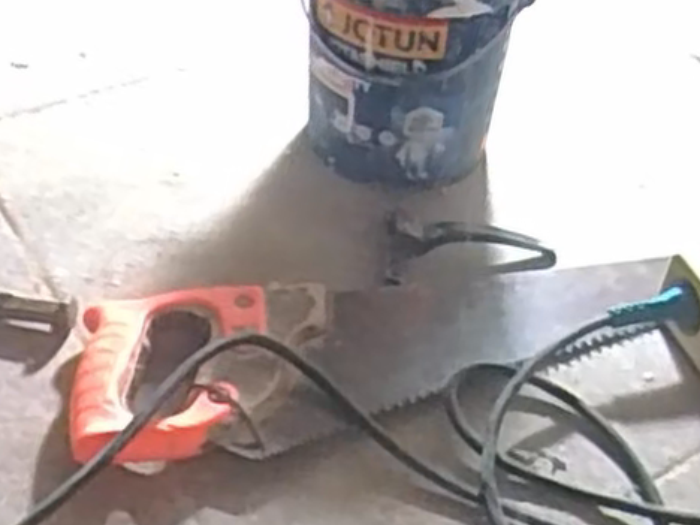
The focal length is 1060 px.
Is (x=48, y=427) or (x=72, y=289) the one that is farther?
(x=72, y=289)

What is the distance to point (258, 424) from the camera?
23.45 inches

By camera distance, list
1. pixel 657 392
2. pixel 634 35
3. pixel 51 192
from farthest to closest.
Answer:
pixel 634 35
pixel 51 192
pixel 657 392

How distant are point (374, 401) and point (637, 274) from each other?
226mm

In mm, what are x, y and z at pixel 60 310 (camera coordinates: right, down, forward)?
(-174, 29, 642)

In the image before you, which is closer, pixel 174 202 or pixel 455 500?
pixel 455 500

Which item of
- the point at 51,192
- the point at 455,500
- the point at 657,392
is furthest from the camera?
the point at 51,192

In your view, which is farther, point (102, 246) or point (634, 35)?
point (634, 35)

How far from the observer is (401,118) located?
2.395 feet

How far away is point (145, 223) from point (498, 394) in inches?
10.85

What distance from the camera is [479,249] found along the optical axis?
2.348ft

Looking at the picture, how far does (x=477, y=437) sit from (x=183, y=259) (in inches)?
9.31

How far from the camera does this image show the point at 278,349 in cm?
62.4

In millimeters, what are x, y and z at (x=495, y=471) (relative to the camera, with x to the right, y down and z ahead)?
(81, 115, 592)

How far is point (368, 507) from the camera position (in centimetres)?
57.7

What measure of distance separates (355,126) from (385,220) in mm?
71

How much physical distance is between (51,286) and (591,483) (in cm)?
35.2

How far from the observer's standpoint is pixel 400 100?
72.1 centimetres

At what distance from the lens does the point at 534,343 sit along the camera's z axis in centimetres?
65.4

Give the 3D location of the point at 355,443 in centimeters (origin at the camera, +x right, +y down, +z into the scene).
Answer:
(0.3, 10.1, 59.7)

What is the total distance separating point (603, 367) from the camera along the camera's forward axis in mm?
666

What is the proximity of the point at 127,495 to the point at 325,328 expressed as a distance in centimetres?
15.3

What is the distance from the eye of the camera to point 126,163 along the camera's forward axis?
797 mm
